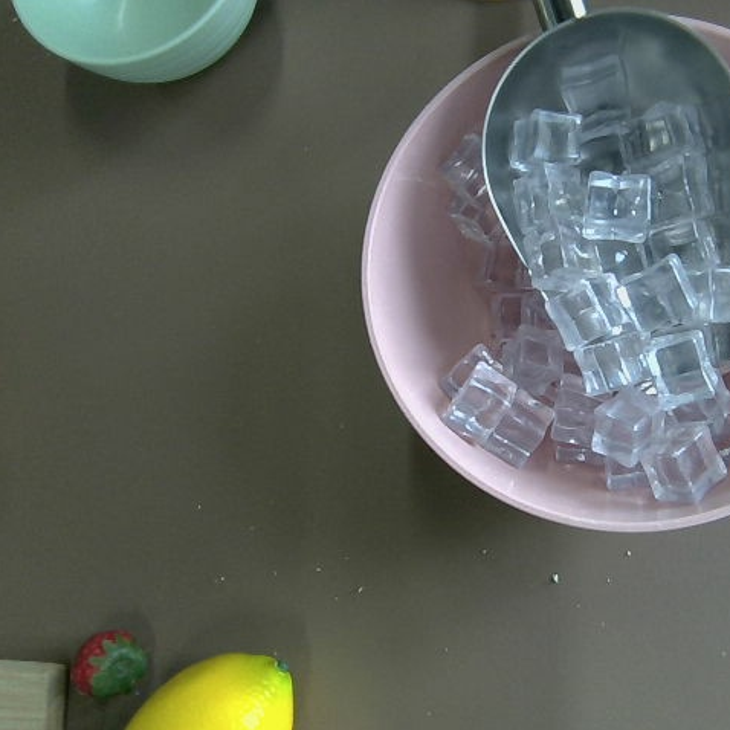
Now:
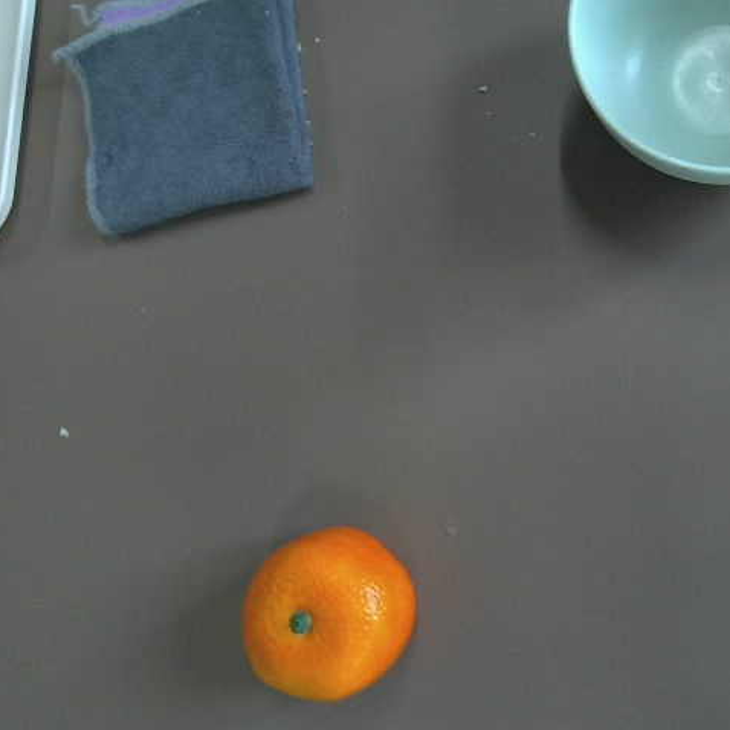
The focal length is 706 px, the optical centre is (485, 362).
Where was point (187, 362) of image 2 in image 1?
out of view
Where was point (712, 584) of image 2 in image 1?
[143, 403]
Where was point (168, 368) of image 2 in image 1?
out of view
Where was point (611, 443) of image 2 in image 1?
[80, 296]
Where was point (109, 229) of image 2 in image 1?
out of view
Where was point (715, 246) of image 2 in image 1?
[169, 139]
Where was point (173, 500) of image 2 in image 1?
out of view
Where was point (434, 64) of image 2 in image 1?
out of view
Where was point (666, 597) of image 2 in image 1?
[109, 415]
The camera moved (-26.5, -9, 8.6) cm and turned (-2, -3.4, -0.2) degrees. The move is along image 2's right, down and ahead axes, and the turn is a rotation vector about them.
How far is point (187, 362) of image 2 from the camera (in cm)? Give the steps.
In image 1: out of view, so can't triangulate
Estimated depth ≈ 37.4 cm
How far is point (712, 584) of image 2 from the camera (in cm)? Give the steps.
In image 1: (143, 403)
Lens distortion: small
With the camera's turn undone = (143, 403) rotated by (2, 3.4, 0.2) degrees = (194, 376)
Shift in x = 194 - 712 = -518 px
Pixels from centre = 194 - 485 = -291 px
Depth = (focal length * move right - pixels from centre * move ahead) / shift = (706 * (-26.5) - (-291) * 8.6) / (-518) = (-18709 - (-2502.6)) / (-518) = -16206.4 / (-518) = 31.3 cm
